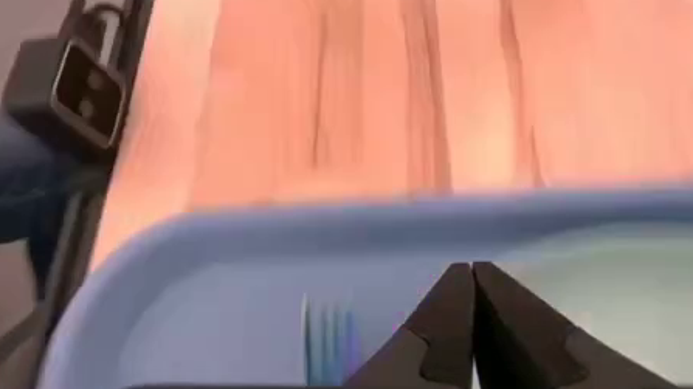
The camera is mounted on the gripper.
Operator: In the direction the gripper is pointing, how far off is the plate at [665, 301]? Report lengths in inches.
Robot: approximately 3.7in
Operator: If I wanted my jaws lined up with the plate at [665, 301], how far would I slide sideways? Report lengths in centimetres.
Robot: right: 9.7cm
